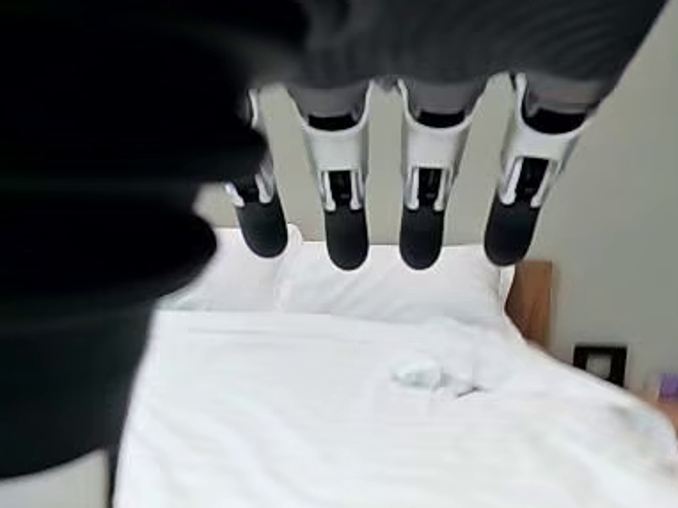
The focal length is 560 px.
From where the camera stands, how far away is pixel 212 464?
1.446 feet

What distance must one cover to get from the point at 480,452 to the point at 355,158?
371mm

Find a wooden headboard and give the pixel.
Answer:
[528,297]

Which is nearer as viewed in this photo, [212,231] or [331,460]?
[212,231]

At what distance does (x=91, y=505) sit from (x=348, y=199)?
0.395 feet

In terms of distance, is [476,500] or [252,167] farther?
[476,500]

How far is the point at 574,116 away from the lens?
12.5 centimetres

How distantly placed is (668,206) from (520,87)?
1.474 meters

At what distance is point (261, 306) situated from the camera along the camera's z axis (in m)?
1.027

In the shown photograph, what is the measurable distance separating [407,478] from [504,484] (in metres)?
0.074

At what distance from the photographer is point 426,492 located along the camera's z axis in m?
0.388

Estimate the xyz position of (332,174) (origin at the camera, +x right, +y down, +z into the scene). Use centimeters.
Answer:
(-0.2, -2.2, 16.5)

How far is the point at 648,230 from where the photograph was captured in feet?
4.495

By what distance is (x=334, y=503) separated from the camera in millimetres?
375

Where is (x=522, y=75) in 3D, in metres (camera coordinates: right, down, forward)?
(0.027, -0.026, 0.088)

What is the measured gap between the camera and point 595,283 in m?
1.394

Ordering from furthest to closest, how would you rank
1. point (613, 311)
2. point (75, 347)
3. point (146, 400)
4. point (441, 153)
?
point (613, 311) > point (146, 400) > point (441, 153) > point (75, 347)

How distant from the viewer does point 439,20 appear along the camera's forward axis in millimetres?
74
